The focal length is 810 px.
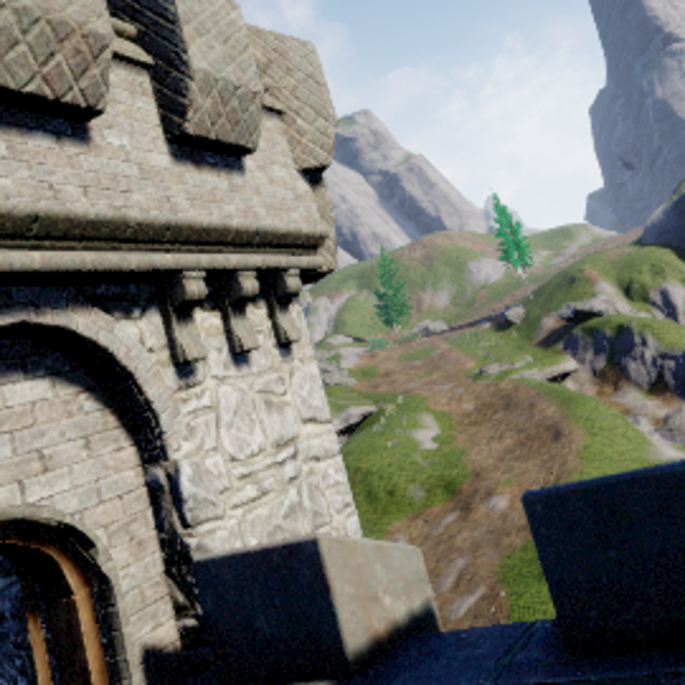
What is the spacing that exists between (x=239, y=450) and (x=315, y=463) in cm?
152

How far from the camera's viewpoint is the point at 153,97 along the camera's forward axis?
8.05 metres

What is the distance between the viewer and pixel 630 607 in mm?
5041

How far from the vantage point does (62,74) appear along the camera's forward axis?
252 inches

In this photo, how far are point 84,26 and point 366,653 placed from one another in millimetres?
5307

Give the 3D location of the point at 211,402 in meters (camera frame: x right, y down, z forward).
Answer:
(-1.28, 0.52, 8.60)

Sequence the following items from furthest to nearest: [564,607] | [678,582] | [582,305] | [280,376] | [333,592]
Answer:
[582,305] > [280,376] > [333,592] > [564,607] > [678,582]

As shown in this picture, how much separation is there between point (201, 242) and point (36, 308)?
2021mm

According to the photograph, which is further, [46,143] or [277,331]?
[277,331]

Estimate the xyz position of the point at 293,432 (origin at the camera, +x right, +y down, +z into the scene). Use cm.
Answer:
(-53, 96, 983)

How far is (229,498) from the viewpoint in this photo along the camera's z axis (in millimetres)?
8494

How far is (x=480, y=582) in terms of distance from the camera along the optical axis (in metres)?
33.7

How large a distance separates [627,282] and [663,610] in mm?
68042

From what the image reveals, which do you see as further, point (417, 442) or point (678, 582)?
point (417, 442)

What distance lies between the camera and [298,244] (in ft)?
33.3

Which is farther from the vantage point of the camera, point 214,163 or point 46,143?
point 214,163

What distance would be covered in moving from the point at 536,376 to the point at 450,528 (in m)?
20.1

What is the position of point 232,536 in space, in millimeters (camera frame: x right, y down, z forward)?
(-1007, 1761, 8394)

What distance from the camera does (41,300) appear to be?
678cm

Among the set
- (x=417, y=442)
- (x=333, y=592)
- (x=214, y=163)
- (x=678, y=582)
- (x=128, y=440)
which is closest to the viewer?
(x=678, y=582)

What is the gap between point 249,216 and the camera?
9159 mm

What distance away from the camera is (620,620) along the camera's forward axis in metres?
5.09

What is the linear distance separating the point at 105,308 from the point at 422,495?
38503 mm
